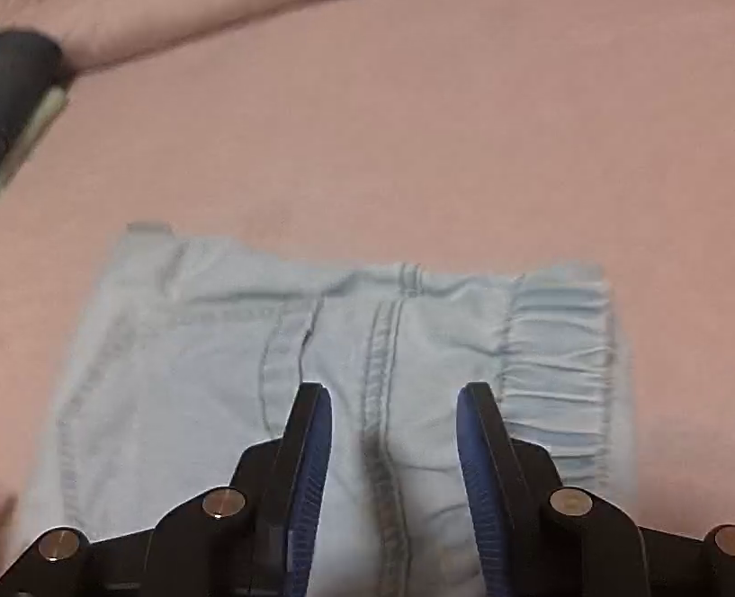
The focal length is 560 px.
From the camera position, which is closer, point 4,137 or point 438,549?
point 438,549

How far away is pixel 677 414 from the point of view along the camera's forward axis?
0.521 feet

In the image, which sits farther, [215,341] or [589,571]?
[215,341]

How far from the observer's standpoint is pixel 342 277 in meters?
0.207

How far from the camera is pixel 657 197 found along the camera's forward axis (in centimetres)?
21.3

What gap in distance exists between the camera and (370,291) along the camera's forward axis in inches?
7.94

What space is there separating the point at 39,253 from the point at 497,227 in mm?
301

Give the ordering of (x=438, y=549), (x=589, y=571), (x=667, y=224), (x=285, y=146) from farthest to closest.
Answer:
1. (x=285, y=146)
2. (x=667, y=224)
3. (x=438, y=549)
4. (x=589, y=571)

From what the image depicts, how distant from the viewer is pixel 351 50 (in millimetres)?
345

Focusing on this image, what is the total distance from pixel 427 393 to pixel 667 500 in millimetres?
84

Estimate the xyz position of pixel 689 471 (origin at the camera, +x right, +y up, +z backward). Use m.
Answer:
(0.099, -0.056, -0.147)

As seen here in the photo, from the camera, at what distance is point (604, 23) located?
0.990ft

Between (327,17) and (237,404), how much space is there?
320mm

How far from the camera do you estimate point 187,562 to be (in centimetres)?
6.5

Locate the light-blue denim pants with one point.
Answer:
[340,405]

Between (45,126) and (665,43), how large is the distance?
0.514 meters

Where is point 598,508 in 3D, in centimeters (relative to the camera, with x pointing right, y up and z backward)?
(3.3, -3.1, -7.3)

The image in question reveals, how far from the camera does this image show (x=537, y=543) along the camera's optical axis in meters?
0.072
